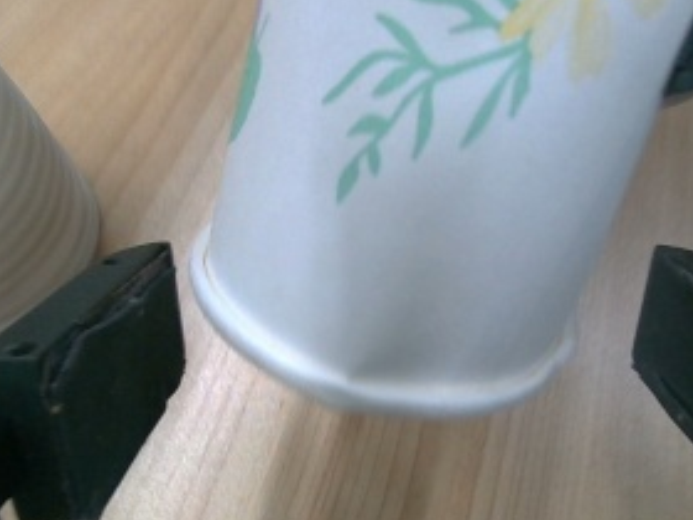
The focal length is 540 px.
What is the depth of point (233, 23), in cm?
21.1
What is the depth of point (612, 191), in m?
0.067
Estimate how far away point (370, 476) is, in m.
0.144
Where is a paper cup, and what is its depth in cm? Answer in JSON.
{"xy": [451, 100], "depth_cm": 5.8}
